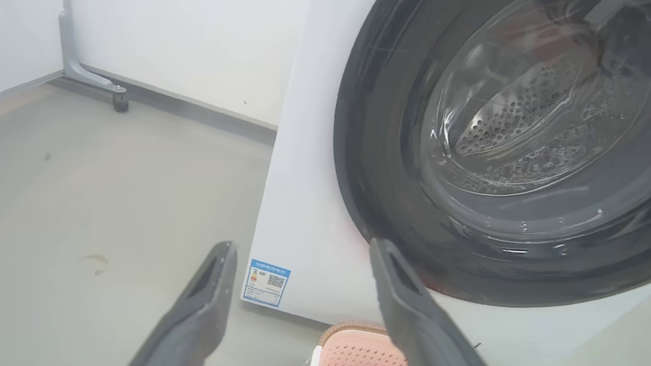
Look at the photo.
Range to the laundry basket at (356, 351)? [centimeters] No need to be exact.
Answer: Roughly 53 cm from the viewpoint.
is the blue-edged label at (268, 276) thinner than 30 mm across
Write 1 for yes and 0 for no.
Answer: 0
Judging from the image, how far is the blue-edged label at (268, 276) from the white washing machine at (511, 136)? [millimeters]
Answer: That's roughly 414 mm.
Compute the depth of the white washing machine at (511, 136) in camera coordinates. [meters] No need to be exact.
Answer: It's roughly 0.40 m from the lens.
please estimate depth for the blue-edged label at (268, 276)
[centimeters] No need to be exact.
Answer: 58 cm.
